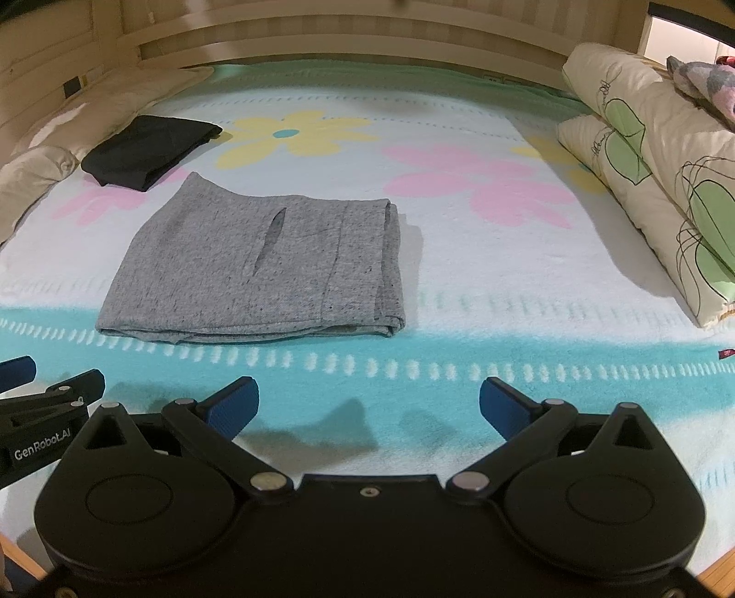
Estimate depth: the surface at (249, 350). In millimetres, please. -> Roughly 276 mm from the viewpoint.
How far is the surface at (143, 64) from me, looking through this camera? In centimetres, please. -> The camera is 81 cm from the surface at (143, 64).
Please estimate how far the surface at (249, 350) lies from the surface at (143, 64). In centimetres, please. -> roughly 132 cm
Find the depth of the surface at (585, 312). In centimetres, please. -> I'd say 33 cm.
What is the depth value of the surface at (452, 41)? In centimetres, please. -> The surface at (452, 41) sits about 91 cm away.
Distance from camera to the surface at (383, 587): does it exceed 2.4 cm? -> Yes.
